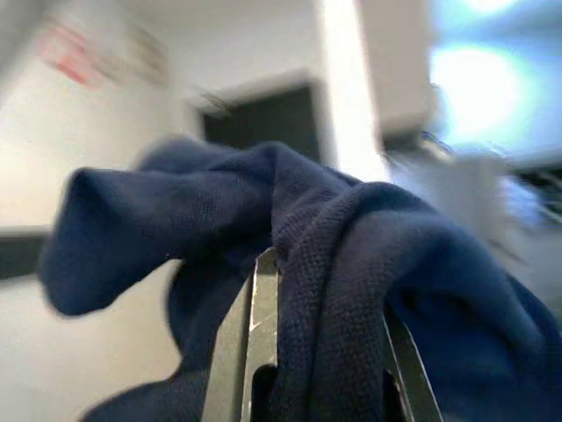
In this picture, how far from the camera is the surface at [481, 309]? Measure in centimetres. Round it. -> Approx. 9 cm
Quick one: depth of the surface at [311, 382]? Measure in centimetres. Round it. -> Approx. 6 cm
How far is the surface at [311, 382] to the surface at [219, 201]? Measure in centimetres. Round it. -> Approx. 6 cm
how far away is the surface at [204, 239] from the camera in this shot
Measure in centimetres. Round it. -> Approx. 11 cm
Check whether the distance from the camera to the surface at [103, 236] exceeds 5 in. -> No
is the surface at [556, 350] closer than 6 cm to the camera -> No
